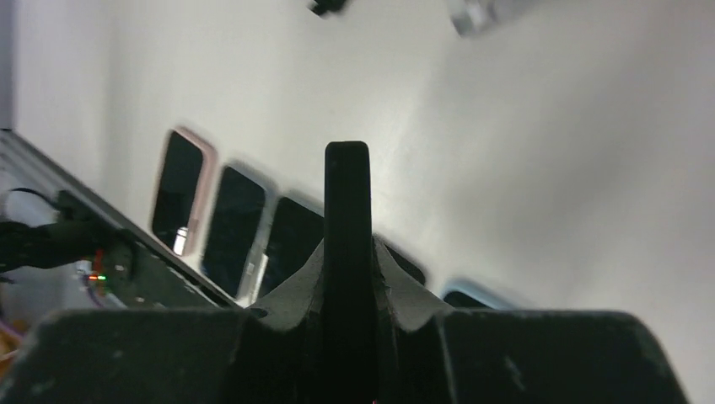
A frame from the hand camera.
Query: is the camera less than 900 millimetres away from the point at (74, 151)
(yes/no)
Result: yes
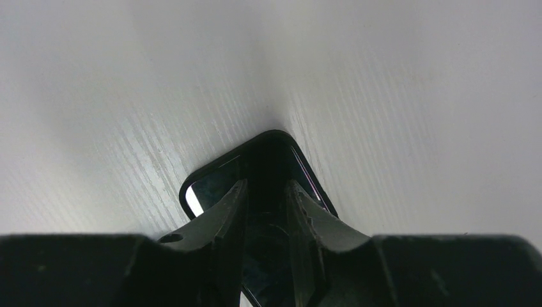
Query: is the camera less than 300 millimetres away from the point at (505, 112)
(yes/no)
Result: yes
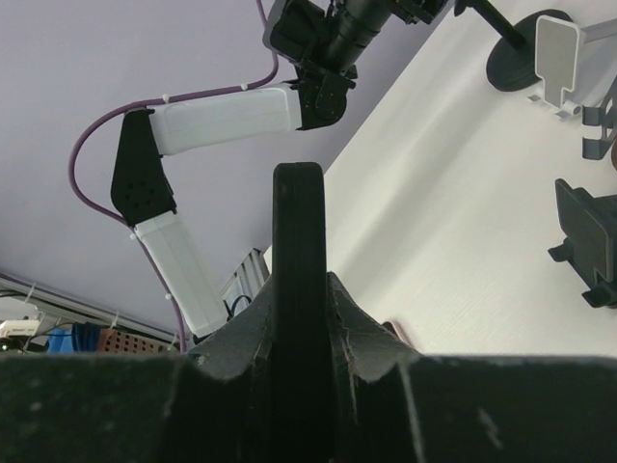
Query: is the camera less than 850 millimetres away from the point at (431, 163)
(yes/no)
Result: yes
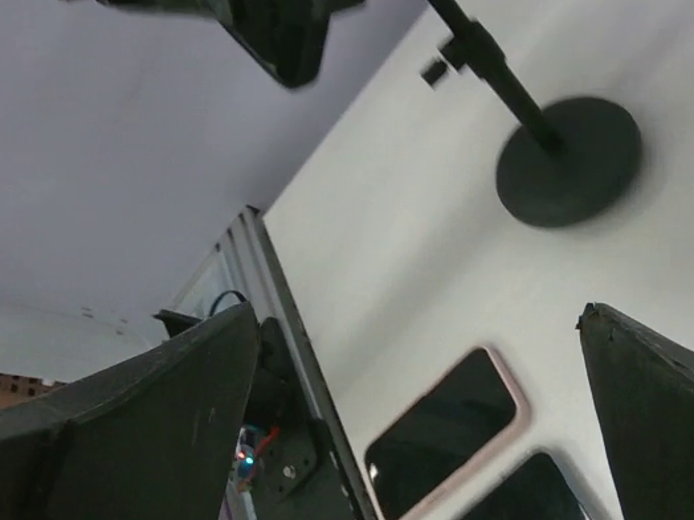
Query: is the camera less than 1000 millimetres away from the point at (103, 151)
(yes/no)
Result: yes
